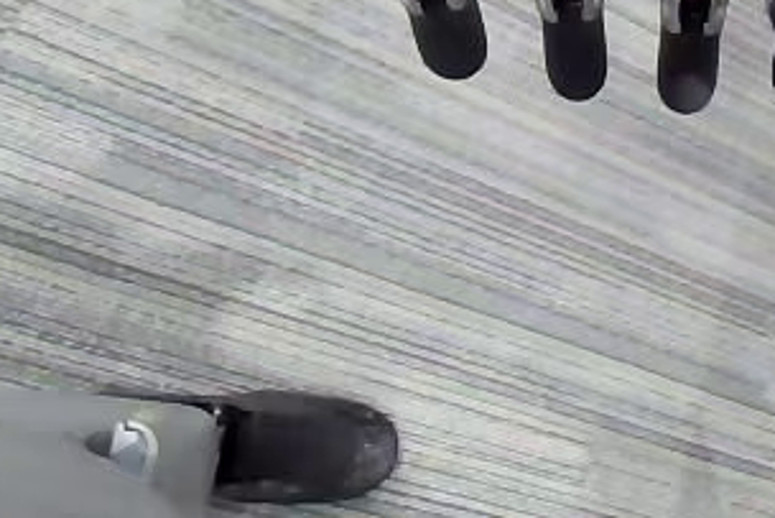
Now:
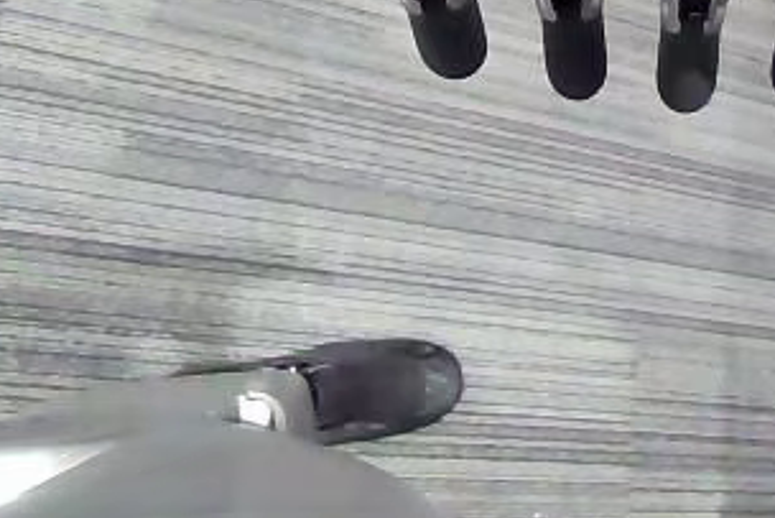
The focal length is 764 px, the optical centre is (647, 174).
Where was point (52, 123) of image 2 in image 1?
[44, 117]
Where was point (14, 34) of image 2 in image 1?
[31, 25]
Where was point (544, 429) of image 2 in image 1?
out of view
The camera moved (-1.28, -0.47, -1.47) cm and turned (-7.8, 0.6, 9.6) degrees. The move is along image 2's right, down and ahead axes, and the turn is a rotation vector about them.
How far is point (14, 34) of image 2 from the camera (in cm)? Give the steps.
Same point in image 1: (31, 25)
Lens distortion: small
Without the rotation = (31, 25) rotated by (7.8, -0.6, -9.6) degrees = (-25, 24)
Parallax in x = -25 - 14 = -39 px
Pixels from centre = -25 - 647 = -672 px
Depth = (focal length × move right - pixels from centre × move ahead) / parallax = (764 × (-1.28) - (-672) × (-1.47)) / (-39) = (-977.92 - 987.84) / (-39) = -1965.76 / (-39) = 50.4 cm
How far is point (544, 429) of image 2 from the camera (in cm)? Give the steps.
Same point in image 1: out of view, so can't triangulate
Depth ≈ 59.5 cm
